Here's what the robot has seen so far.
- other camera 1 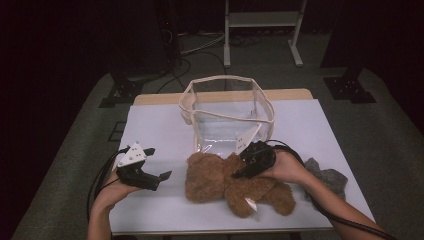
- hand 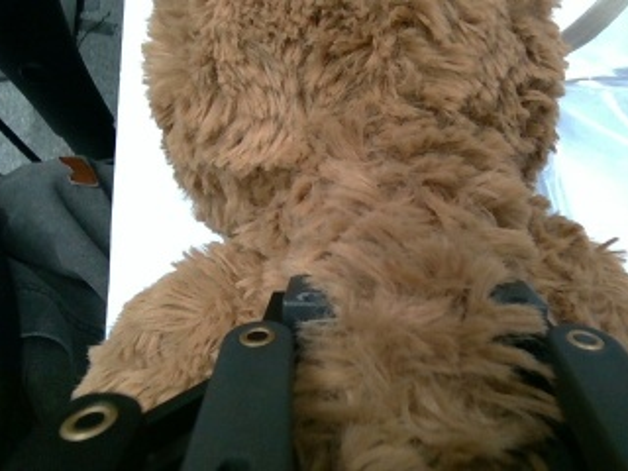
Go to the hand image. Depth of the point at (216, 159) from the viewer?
10.9 centimetres.
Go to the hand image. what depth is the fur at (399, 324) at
7.5 centimetres.
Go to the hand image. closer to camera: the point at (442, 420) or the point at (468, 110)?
The point at (442, 420).
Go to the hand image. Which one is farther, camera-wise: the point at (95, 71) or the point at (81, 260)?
The point at (95, 71).
